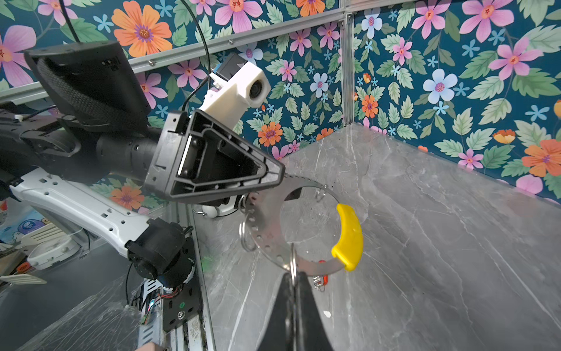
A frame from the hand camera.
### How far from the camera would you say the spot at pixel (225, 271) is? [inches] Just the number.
17.5

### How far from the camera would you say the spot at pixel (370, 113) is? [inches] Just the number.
31.6

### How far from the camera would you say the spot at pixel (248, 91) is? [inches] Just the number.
8.1

